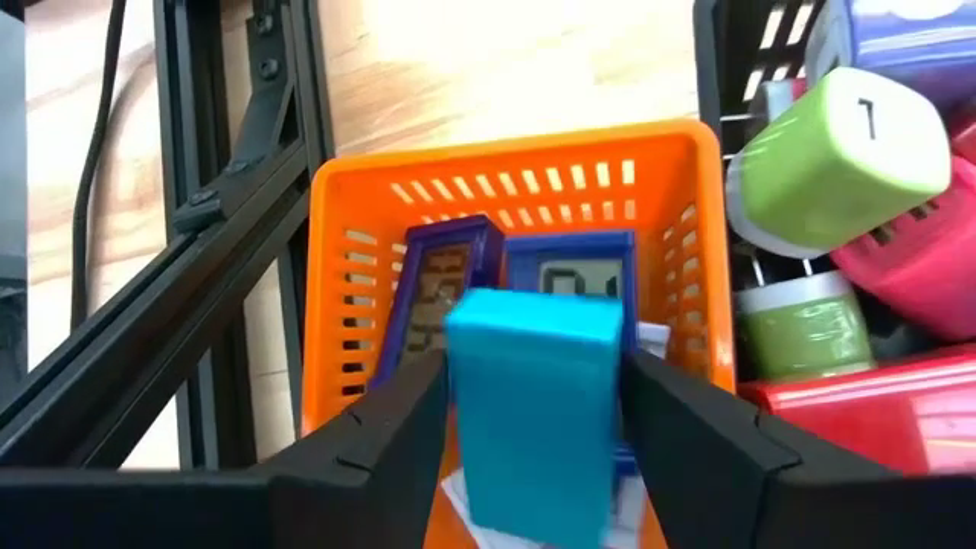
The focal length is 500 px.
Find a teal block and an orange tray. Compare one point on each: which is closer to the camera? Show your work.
Teal block: pixel (534, 342), depth ≈ 9.6 cm
Orange tray: pixel (632, 176), depth ≈ 13.7 cm
Depths: 9.6 < 13.7
Answer: teal block
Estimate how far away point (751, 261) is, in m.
0.139
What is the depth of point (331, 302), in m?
0.151
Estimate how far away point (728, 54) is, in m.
0.137
